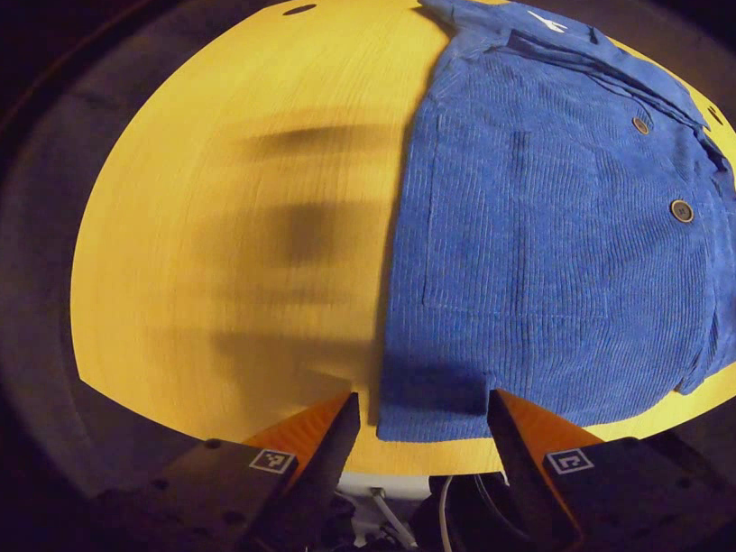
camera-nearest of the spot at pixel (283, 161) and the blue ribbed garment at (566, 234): the blue ribbed garment at (566, 234)
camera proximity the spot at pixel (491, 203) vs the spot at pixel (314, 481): the spot at pixel (314, 481)
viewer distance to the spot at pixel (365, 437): 150 millimeters
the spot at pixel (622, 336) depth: 126 millimeters
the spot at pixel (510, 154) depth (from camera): 151 millimeters
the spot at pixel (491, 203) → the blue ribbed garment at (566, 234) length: 53 millimeters
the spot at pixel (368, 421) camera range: 150 millimeters
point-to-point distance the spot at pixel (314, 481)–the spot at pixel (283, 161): 197 millimeters
